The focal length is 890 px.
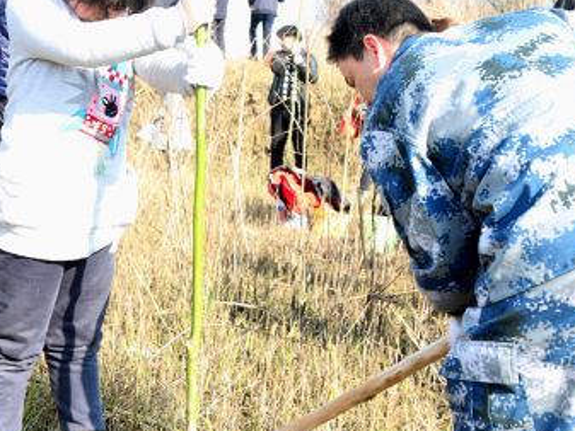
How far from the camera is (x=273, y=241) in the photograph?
5.15 meters

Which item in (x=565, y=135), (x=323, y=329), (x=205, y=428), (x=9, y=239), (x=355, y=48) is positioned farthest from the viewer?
(x=323, y=329)

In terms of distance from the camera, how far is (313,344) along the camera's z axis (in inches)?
133

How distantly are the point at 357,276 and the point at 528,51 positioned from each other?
2296 millimetres

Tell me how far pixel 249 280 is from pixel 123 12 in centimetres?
190

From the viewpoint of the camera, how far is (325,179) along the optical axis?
19.4ft

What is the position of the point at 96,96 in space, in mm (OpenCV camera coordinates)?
(-493, -309, 2251)

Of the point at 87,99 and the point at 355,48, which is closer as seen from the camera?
the point at 355,48

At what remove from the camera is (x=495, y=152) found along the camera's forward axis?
153cm

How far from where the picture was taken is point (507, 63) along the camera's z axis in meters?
1.58

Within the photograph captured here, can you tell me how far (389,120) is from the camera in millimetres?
1632

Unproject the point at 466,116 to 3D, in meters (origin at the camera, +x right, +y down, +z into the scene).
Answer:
(0.31, -0.17, 1.56)

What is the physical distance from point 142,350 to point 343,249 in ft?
3.62

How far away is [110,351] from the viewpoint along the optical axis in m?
3.21

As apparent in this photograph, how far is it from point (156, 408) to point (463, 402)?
1533 millimetres

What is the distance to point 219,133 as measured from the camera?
3712 millimetres

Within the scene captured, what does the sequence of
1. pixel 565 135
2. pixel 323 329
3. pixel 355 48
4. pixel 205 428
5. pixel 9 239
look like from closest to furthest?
pixel 565 135 → pixel 355 48 → pixel 9 239 → pixel 205 428 → pixel 323 329

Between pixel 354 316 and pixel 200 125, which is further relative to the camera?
pixel 354 316

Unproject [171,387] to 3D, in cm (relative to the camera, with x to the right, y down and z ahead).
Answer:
(-39, 58, 296)

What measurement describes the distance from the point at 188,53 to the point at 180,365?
4.14 ft

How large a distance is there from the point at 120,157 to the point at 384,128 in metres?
0.94

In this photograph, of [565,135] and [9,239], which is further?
[9,239]

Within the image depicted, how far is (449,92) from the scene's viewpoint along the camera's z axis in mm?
1575
